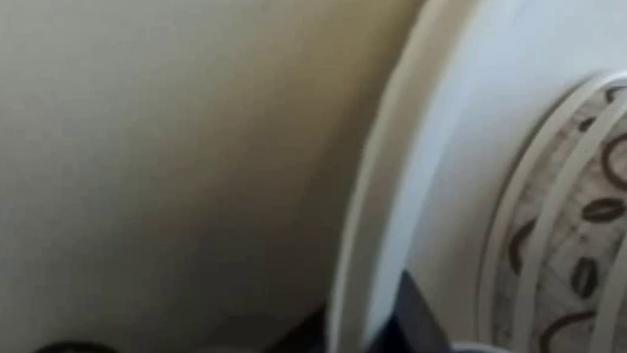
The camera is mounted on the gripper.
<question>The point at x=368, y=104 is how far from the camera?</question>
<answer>~0.166 m</answer>
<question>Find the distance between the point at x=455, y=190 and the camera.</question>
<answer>~0.187 m</answer>
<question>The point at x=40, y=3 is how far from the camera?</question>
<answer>~0.114 m</answer>
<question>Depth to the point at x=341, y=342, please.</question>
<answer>~0.141 m</answer>
